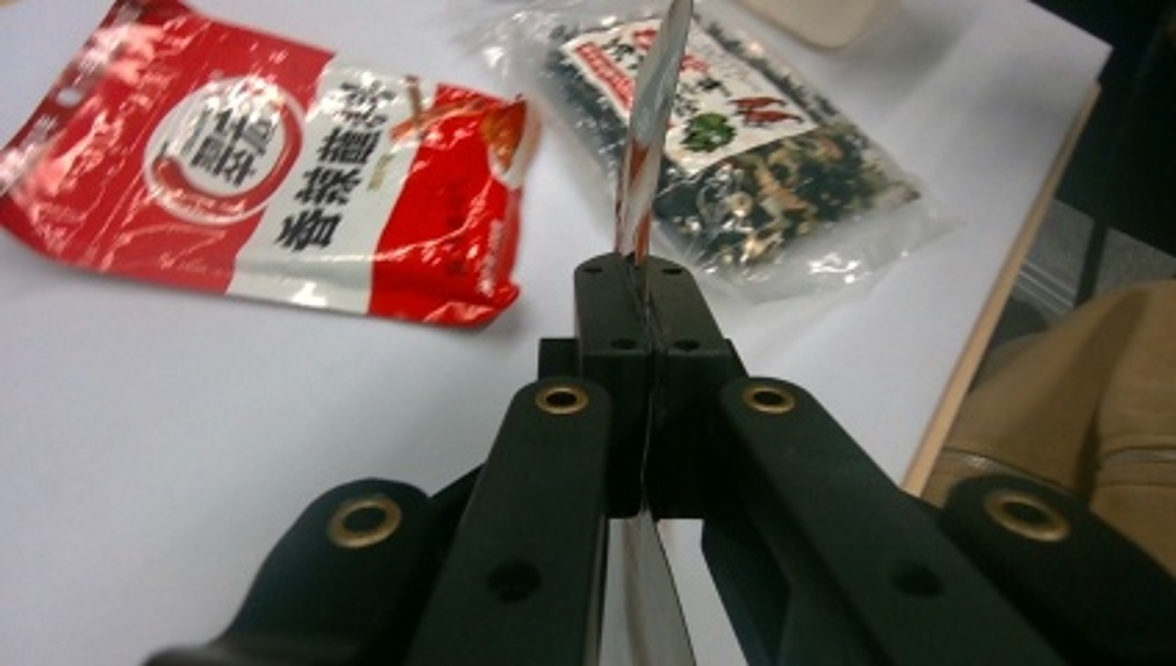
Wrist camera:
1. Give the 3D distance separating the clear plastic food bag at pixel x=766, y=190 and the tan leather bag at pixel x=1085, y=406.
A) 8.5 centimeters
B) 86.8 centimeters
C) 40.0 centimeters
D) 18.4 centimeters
D) 18.4 centimeters
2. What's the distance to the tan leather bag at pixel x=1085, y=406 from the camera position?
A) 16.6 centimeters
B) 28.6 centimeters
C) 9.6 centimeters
B) 28.6 centimeters
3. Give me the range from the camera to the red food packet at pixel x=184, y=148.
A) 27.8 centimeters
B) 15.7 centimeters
A) 27.8 centimeters
